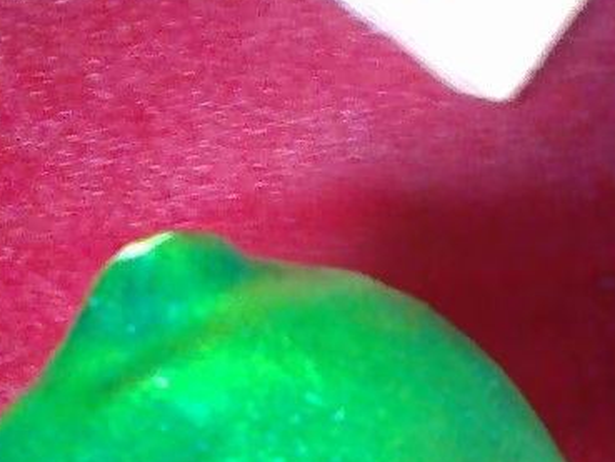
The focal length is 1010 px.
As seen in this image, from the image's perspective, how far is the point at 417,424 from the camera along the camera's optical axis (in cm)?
8.5

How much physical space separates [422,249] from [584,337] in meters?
0.047

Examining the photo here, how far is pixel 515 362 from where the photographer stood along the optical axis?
24.8 cm

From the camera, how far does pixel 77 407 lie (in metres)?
0.087

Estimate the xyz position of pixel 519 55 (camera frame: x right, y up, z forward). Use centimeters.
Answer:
(4.1, 3.4, 20.1)

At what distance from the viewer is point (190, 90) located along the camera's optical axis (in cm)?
22.8

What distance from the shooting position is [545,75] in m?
0.236

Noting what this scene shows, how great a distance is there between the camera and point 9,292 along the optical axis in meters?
0.231

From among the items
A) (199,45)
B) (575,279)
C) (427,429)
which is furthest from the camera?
(575,279)

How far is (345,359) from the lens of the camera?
0.284 ft

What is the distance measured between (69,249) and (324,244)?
0.194 feet

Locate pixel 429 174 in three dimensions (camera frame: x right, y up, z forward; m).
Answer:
(0.028, 0.013, 0.237)

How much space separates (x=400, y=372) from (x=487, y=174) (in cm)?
15.7

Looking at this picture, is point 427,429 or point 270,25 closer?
point 427,429

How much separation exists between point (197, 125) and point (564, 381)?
0.359 feet

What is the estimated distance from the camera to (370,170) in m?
0.236

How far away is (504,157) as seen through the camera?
239 millimetres

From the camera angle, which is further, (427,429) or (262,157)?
(262,157)

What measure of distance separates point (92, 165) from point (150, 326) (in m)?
0.142

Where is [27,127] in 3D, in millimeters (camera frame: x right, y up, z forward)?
(-62, 23, 225)

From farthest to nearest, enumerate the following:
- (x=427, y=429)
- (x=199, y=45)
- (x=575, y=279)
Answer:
1. (x=575, y=279)
2. (x=199, y=45)
3. (x=427, y=429)

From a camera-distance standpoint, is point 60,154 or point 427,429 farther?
point 60,154

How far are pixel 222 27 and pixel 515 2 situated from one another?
0.211 ft
